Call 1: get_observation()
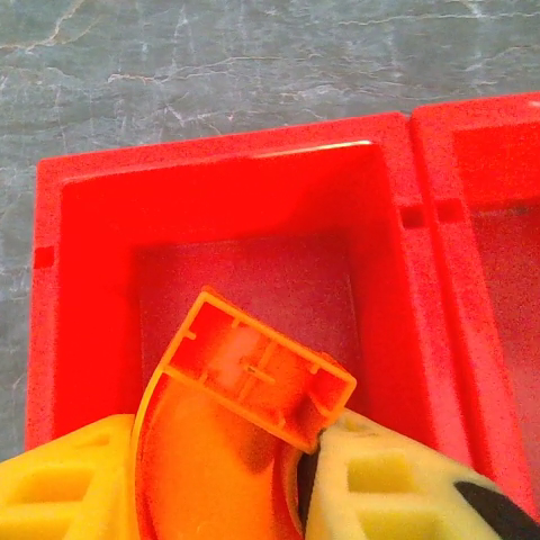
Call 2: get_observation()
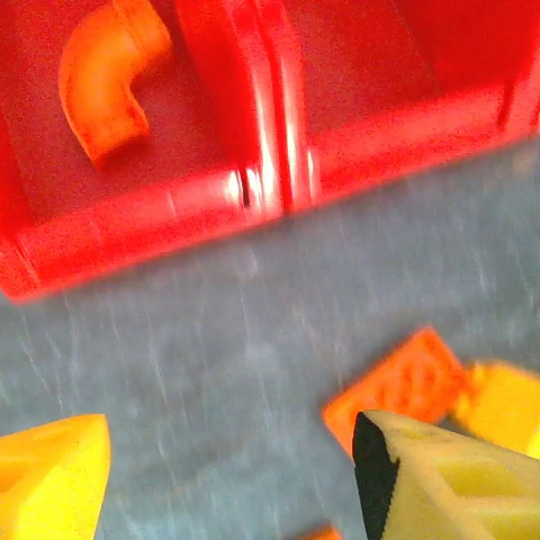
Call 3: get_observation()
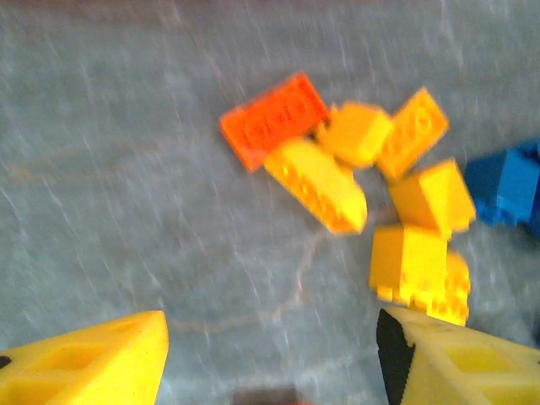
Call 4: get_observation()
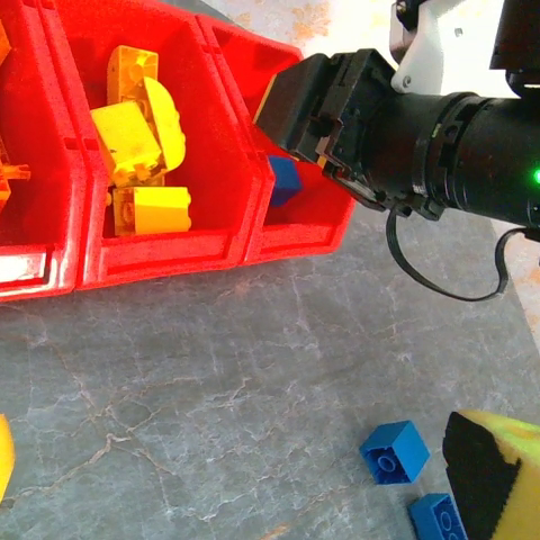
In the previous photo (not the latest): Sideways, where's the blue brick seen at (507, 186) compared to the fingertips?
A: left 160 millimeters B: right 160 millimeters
B
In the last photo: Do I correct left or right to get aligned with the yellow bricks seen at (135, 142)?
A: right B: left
B
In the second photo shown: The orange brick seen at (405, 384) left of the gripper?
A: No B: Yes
A
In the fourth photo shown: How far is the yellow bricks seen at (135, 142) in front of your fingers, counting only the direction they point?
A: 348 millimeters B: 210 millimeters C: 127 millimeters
B
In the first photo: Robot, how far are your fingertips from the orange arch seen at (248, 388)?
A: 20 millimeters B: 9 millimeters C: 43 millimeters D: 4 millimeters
A
